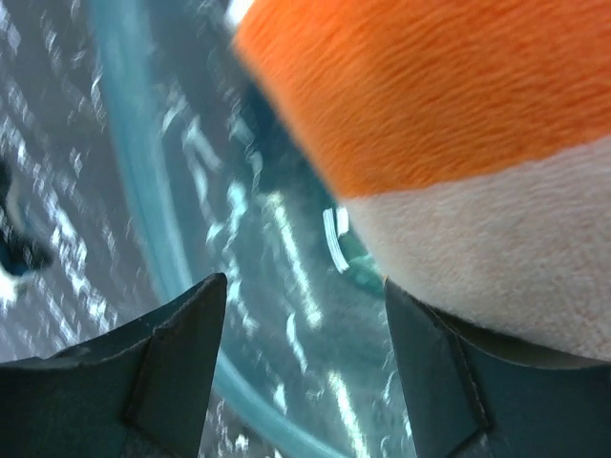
- How far is the orange towel seen at column 484, row 104 from where the fingertips are? Reply in plain English.
- Something like 9.4 centimeters.
